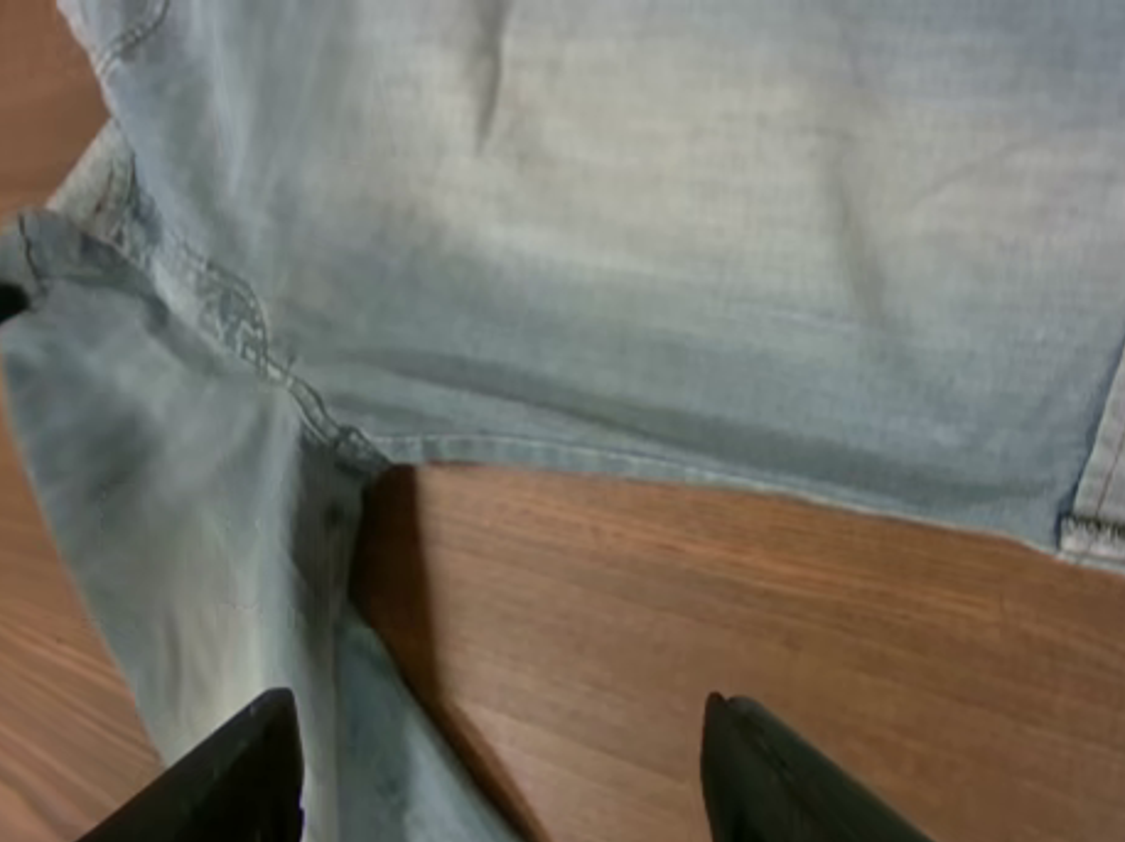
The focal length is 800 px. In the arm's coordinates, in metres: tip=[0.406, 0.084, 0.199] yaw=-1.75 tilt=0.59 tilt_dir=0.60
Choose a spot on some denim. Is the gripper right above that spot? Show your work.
Denim: pixel (853, 254)
Going straight down, the gripper lands at: (773, 527)
Offset right in the picture: about 0.025 m
Offset up in the picture: about 0.095 m
Picture right, in the arm's axes = (cos(yaw), sin(yaw)) = (cos(-1.75), sin(-1.75)) = (-0.178, -0.984)
Picture up, in the arm's axes = (-sin(yaw), cos(yaw)) = (0.984, -0.178)
Move = offset right * picture right + offset up * picture up = 0.025 * (-0.178, -0.984) + 0.095 * (0.984, -0.178) = (0.089, -0.042) m
New position = tip + move = (0.406, 0.084) + (0.089, -0.042) = (0.495, 0.042) m
Distance to move = sqrt(0.089^2 + (-0.042)^2) = 0.098 m
Lined up (within 0.02 m)? 0.098 >= 0.02, so no
